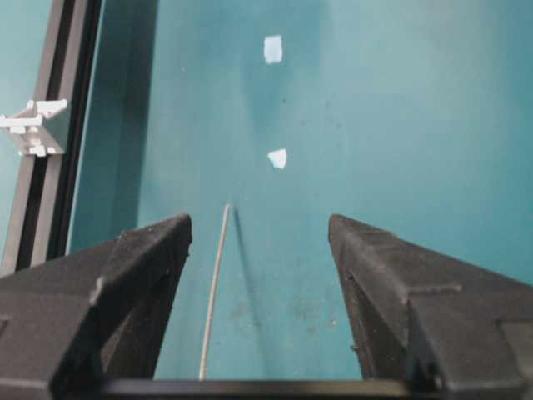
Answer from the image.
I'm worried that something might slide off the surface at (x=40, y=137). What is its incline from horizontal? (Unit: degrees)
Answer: 86
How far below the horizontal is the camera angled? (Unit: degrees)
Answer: 67
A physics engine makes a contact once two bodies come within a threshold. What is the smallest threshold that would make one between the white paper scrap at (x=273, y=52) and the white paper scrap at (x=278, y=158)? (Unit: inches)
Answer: 2.3
